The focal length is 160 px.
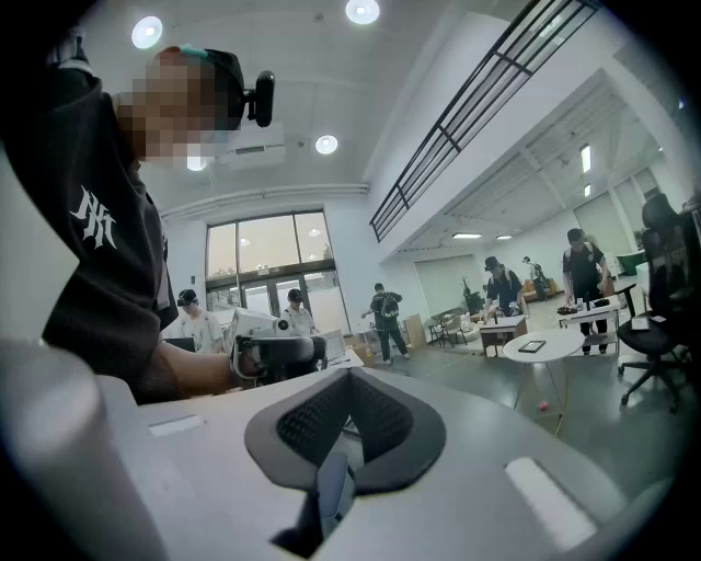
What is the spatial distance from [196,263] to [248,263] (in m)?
1.434

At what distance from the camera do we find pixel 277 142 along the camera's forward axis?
118.19 inches

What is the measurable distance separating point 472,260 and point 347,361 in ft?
21.671

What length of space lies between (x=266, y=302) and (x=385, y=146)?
16.194ft

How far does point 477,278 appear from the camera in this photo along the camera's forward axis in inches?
217.17

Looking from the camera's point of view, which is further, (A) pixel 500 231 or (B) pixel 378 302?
(A) pixel 500 231

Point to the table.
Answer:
(559, 346)

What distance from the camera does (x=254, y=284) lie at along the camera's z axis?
3.930 metres

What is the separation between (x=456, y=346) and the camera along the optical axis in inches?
131.45

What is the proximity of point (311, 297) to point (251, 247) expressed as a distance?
220.6cm

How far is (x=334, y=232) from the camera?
4.566m

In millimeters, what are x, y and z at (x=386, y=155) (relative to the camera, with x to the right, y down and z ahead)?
(931, -3336, 3535)

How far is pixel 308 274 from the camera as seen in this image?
4.351 meters

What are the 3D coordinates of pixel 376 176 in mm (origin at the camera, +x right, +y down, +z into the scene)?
(759, -3103, 4196)

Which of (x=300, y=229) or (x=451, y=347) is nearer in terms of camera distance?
(x=451, y=347)

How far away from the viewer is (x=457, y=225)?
3308mm

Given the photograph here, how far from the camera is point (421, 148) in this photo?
7.790 feet

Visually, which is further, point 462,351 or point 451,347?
point 451,347
